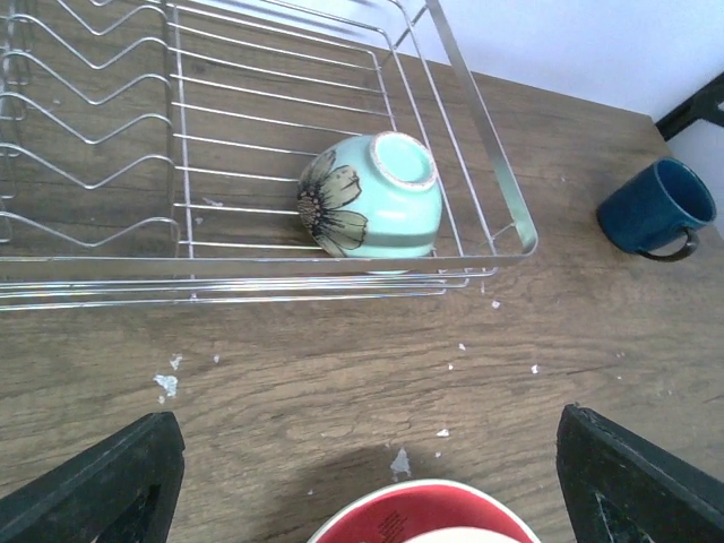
What's the sideways correction so the jaws line up with the rack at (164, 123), in centimetres?

Left: 16.4 cm

What about the small mint-green bowl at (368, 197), within 10 cm of the jaw tips?

No

Using the camera on the wrist, should the hand be nudged up or down to point right at the rack?

Up

